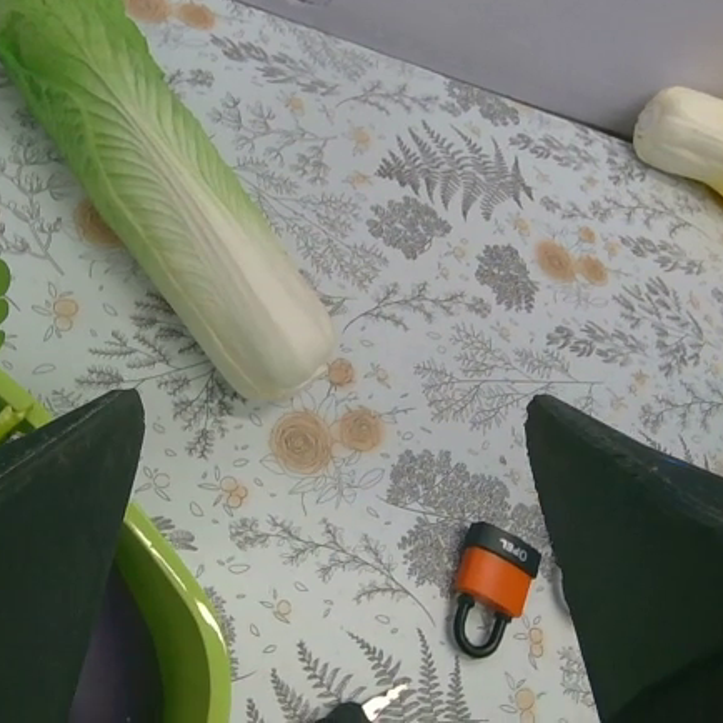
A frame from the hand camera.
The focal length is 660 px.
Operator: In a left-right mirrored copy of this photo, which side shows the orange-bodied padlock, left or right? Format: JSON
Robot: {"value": "left"}
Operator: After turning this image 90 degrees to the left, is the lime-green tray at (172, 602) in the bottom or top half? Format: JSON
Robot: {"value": "bottom"}
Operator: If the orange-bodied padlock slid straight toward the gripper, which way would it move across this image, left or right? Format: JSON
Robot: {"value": "left"}
